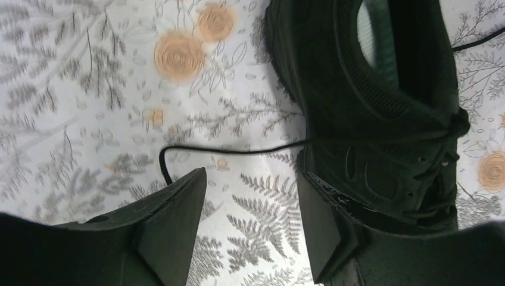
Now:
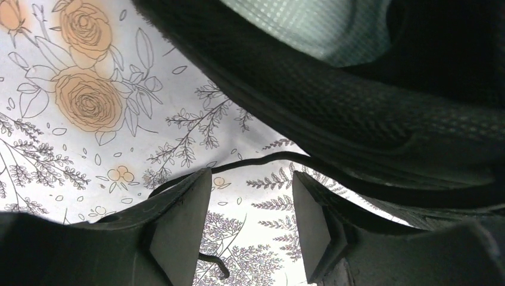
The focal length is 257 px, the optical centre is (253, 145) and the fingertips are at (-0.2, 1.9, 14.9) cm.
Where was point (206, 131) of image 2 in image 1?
[239, 123]
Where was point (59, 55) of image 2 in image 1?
[187, 23]
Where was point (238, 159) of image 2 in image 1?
[247, 151]
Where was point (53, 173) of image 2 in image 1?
[101, 84]
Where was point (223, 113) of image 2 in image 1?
[257, 117]
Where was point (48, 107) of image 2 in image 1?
[148, 43]
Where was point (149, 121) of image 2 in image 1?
[207, 93]
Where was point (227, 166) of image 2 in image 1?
[236, 153]
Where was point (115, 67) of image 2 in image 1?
[214, 50]
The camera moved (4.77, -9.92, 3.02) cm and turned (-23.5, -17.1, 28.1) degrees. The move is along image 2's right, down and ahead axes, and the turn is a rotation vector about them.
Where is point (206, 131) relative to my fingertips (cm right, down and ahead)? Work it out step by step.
Same point in image 1: (239, 123)
Lens distortion: small
Without the rotation = (239, 123) rotated by (23.5, 17.1, -28.1) degrees = (279, -1)
Shift in y = -1 − 131 = -132 px
Pixels from centre = -1 − 145 = -146 px
Depth = (focal length × move down − pixels from centre × move ahead) ÷ shift = (257 × (-9.92) − (-146) × 3.02) ÷ (-132) = (-2549.44 − (-440.92)) ÷ (-132) = -2108.52 ÷ (-132) = 16.0 cm
Right of the camera = (x − centre x) × depth ÷ focal length = (206 − 253) × 16.0 ÷ 257 = -2.9 cm
Down from the camera = (y − centre y) × depth ÷ focal length = (131 − 145) × 16.0 ÷ 257 = -0.9 cm
Offset = (right, down, depth) − fingertips = (-2.9, -0.9, 16.0) − (-0.2, 1.9, 14.9) = (-2.7, -2.8, 1.1) cm
Would the fingertips close on that exact spot? no
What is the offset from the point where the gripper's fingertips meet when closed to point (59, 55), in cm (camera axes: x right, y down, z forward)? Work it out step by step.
Same point in image 1: (187, 23)
Lens distortion: small
Without the rotation = (187, 23) rotated by (23.5, 17.1, -28.1) degrees = (166, -81)
Shift in y = -81 − 55 = -136 px
Pixels from centre = -81 − 145 = -226 px
Depth = (focal length × move down − pixels from centre × move ahead) ÷ shift = (257 × (-9.92) − (-226) × 3.02) ÷ (-136) = (-2549.44 − (-682.52)) ÷ (-136) = -1866.92 ÷ (-136) = 13.7 cm
Right of the camera ≈ -10.5 cm
Down from the camera ≈ -4.9 cm
Offset = (right, down, depth) − fingertips = (-10.5, -4.9, 13.7) − (-0.2, 1.9, 14.9) = (-10.3, -6.8, -1.2) cm
Would the fingertips close on that exact spot? no
